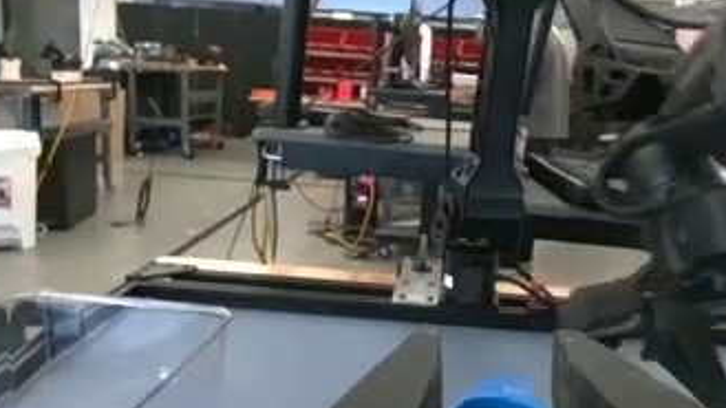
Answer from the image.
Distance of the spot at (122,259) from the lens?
4.134 meters.

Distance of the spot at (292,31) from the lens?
1.293 meters.

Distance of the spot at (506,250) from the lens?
0.789 meters.

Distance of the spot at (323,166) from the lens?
1.294 meters.

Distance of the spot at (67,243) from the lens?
4.356 meters.

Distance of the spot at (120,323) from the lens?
0.526 meters.

